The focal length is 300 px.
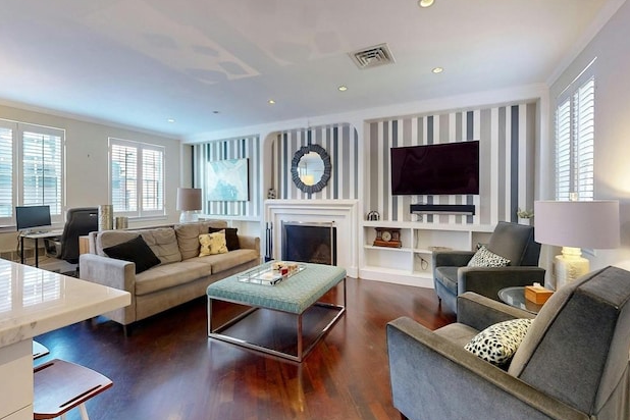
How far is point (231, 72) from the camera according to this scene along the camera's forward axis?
3169 millimetres

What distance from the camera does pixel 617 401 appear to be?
1170mm

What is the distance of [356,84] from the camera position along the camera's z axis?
11.4ft

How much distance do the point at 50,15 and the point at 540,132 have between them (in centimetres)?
476

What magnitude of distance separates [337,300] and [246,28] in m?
2.93

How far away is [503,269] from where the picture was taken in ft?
8.49

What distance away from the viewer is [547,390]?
1.03m

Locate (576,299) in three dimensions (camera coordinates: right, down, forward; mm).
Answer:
(854, 291, 972)

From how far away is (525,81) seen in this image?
342 centimetres

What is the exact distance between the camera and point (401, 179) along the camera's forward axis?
4368 millimetres

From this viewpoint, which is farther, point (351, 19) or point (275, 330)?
point (275, 330)

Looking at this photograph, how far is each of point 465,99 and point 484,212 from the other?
151cm

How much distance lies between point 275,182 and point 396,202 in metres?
2.28

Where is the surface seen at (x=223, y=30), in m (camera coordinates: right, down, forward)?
(-0.72, -1.42, 2.36)

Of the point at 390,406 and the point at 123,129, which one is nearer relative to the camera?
the point at 390,406

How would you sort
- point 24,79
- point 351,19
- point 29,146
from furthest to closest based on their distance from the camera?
point 29,146 → point 24,79 → point 351,19

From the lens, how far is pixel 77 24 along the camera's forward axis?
228cm

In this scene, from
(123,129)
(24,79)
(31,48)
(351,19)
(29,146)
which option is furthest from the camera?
(123,129)

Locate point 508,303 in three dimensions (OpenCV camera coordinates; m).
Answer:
(1.31, 0.63, 2.01)

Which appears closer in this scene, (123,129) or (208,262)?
(208,262)

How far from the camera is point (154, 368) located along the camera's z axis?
2187 millimetres

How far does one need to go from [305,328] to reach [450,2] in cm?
284

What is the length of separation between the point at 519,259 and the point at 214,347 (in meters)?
2.81
